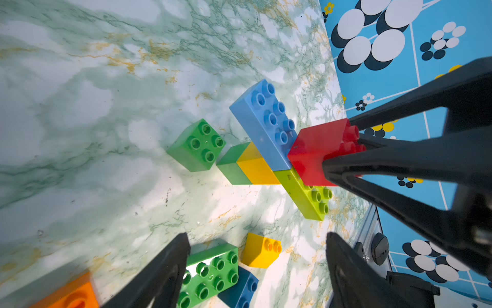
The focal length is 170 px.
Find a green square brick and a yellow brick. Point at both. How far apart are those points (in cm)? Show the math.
Green square brick: at (228, 166), depth ≈ 18.6 cm
Yellow brick: at (264, 248), depth ≈ 19.4 cm
Difference in the image plane ≈ 9.6 cm
Depth difference = 19.4 − 18.6 = 0.8 cm
Total distance = √(difference in the image plane² + depth difference²) = √(9.6² + 0.8²) = 9.6 cm
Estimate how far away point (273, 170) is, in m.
0.147
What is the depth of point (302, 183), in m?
0.144
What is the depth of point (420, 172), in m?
0.069
